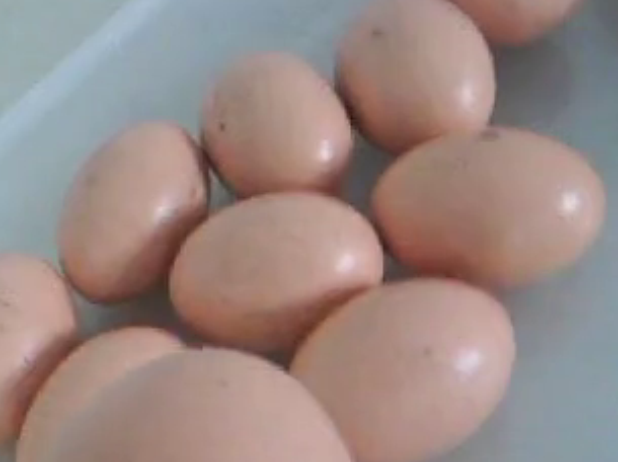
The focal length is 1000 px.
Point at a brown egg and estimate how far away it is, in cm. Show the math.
Pixel: (410, 365)
Edges: (364, 294), (467, 439)
Size in the image = √((467 - 364)² + (439 - 294)²) = 178 px
Actual size ≈ 4.2 cm
Distance from the camera = focal length · actual size / size in the image = 1000 · 4.2 / 178 = 23.6 cm
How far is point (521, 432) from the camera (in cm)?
26.4
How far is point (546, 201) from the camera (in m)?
0.248
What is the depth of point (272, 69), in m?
0.294
